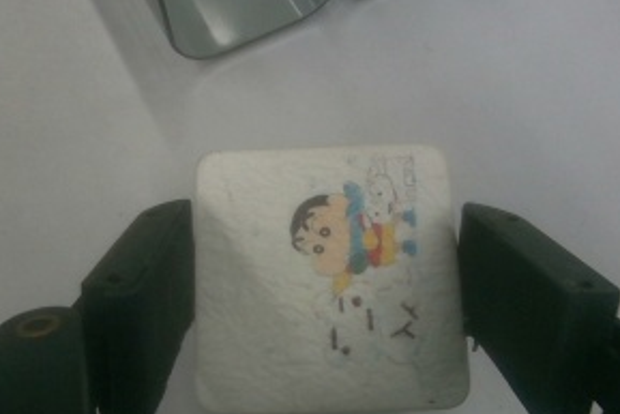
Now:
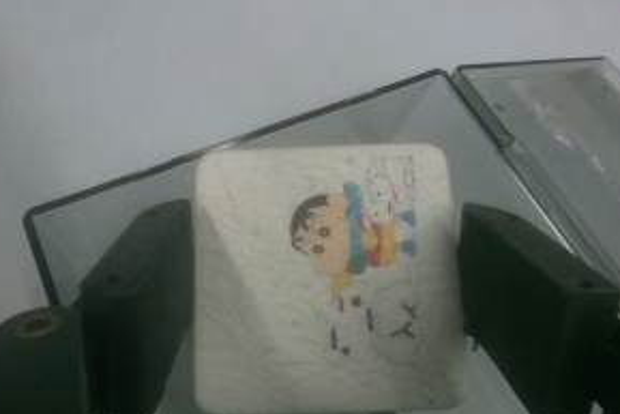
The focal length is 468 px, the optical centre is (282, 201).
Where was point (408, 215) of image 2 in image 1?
moved
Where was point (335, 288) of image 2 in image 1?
moved
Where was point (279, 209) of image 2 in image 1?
moved
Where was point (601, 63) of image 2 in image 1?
out of view
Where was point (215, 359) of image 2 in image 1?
moved
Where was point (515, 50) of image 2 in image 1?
out of view
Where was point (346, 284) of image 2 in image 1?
moved
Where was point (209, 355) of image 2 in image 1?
moved
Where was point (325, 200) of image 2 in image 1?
moved
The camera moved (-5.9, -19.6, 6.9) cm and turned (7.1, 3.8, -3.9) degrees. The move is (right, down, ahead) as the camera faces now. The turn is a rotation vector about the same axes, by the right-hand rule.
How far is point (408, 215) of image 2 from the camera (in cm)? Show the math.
In image 1: it moved, so can't triangulate
Estimated depth ~ 9.0 cm
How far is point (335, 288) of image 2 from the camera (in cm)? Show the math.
In image 1: it moved, so can't triangulate
Estimated depth ~ 8.8 cm
